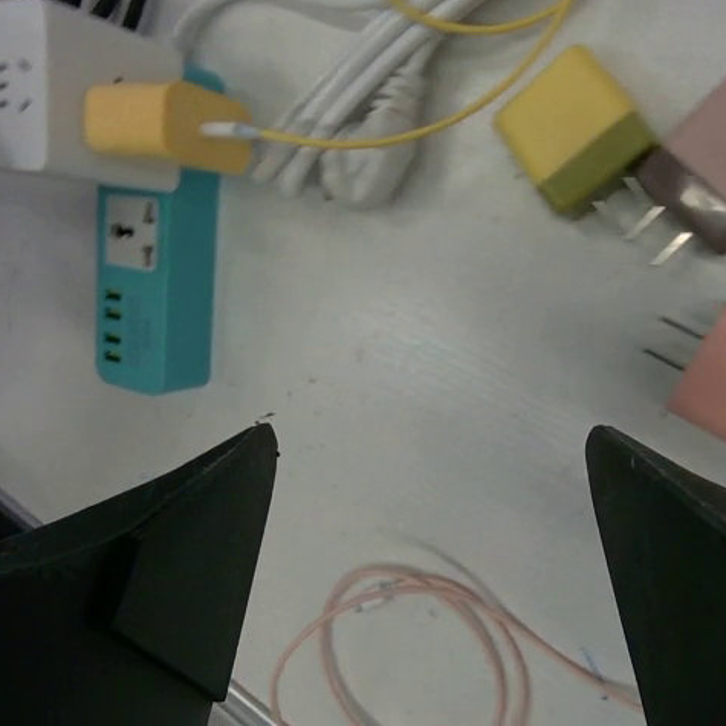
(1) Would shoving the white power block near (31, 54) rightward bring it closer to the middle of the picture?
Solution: yes
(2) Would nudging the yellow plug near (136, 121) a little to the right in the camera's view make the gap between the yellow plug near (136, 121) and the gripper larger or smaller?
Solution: smaller
